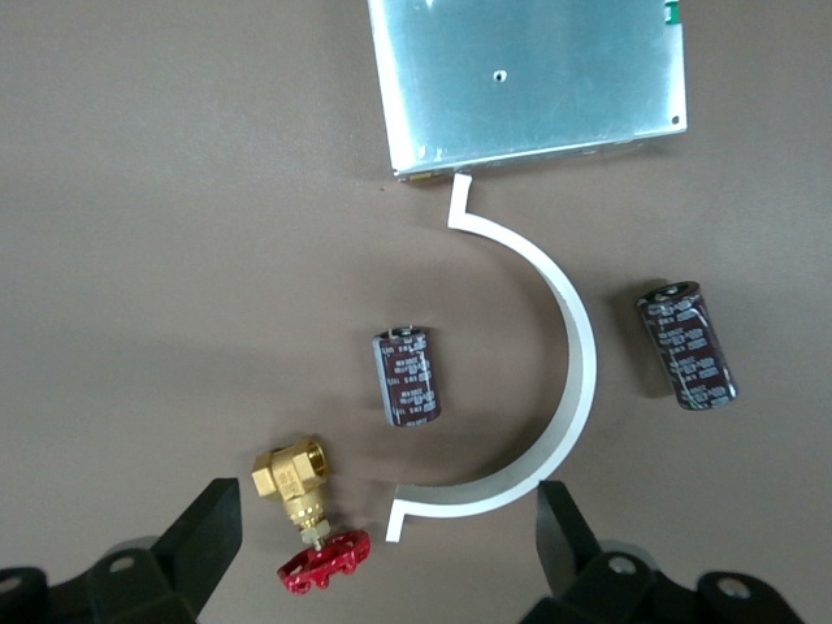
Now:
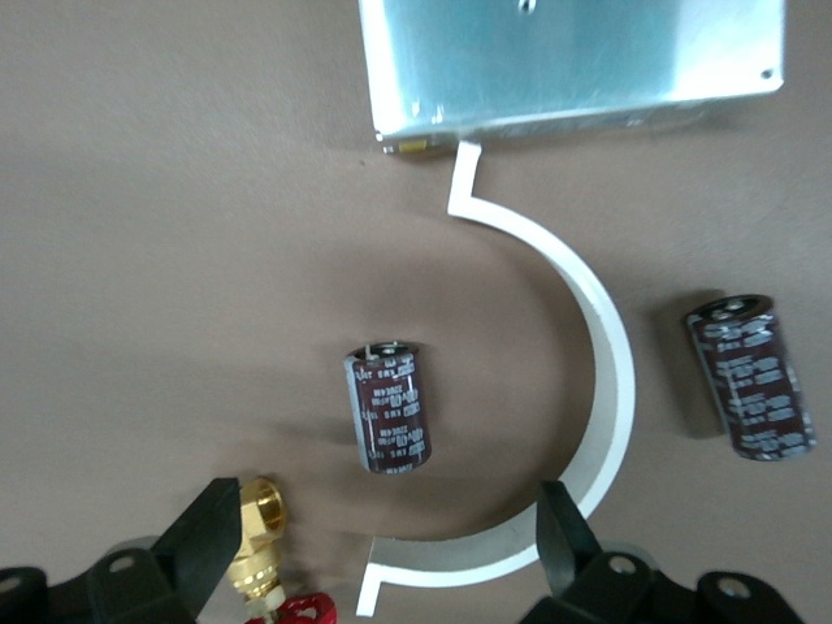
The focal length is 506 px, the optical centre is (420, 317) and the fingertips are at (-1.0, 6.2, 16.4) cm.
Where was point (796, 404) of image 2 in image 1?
[718, 364]
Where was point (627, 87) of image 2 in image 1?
[575, 132]
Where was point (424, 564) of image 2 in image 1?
[438, 500]
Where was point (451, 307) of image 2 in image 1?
[454, 298]
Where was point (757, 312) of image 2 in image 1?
[685, 294]
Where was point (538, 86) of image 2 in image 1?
[510, 134]
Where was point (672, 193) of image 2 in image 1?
[622, 204]
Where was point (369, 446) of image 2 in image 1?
[393, 405]
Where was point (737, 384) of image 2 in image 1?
[674, 350]
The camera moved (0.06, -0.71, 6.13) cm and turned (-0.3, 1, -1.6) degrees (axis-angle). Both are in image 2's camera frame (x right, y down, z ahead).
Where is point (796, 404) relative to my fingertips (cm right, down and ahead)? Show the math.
In image 1: (718, 364)
Lens distortion: small
Corrected for the turn = (718, 364) rotated by (0.3, -1, 1.6) degrees = (705, 369)
Disparity in x = 705 - 796 = -91 px
Pixels from centre = 705 - 420 = 285 px
Depth = (focal length * move right - pixels from centre * move ahead) / disparity = (506 * 0.06 - 285 * 6.13) / (-91) = (30.36 - 1747.05) / (-91) = -1716.69 / (-91) = 18.9 cm
Right of the camera: about 14.2 cm
Down from the camera: about 3.3 cm
Offset = (right, down, depth) - fingertips = (14.2, 3.3, 18.9) - (-1.0, 6.2, 16.4) = (15.2, -2.9, 2.5) cm
Would closing now pinch that exact spot? no
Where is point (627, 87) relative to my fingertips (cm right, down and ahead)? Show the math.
In image 1: (575, 132)
Lens distortion: small
Corrected for the turn = (575, 132) rotated by (0.3, -1, 1.6) degrees = (571, 134)
Disparity in x = 571 - 627 = -56 px
Pixels from centre = 571 - 420 = 151 px
Depth = (focal length * move right - pixels from centre * move ahead) / disparity = (506 * 0.06 - 151 * 6.13) / (-56) = (30.36 - 925.63) / (-56) = -895.27 / (-56) = 16.0 cm
Right of the camera = (x - centre x) * depth / focal length = (627 - 420) * 16.0 / 506 = 6.5 cm
Down from the camera = (y - centre y) * depth / focal length = (87 - 317) * 16.0 / 506 = -7.3 cm
Offset = (right, down, depth) - fingertips = (6.5, -7.3, 16.0) - (-1.0, 6.2, 16.4) = (7.5, -13.5, -0.4) cm
Would closing now pinch that exact spot? no
